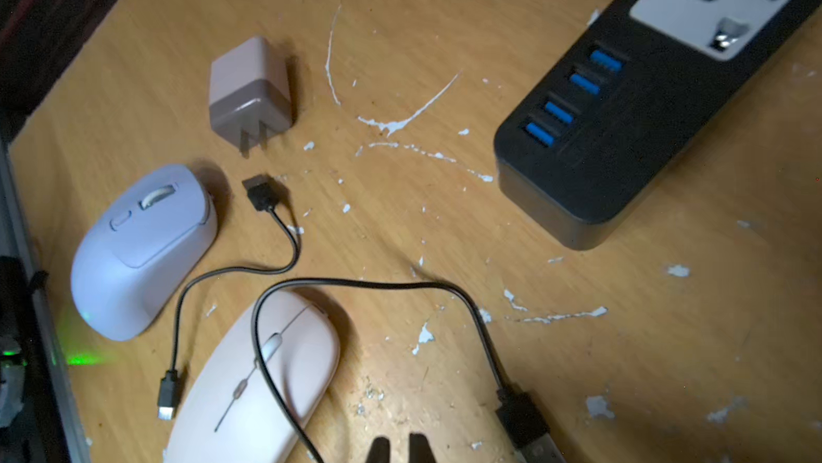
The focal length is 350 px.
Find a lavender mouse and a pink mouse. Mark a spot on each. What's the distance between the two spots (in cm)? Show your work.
Lavender mouse: pixel (143, 253), depth ~ 18.8 cm
Pink mouse: pixel (252, 421), depth ~ 14.5 cm
Gap across the image ~ 10.0 cm
Depth gap = 18.8 - 14.5 = 4.3 cm
Straight-line distance = sqrt(gap across the image**2 + depth gap**2) = sqrt(10.0**2 + 4.3**2) = 10.9 cm
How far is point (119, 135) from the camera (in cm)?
27.3
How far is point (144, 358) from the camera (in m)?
0.21
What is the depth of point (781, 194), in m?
0.12
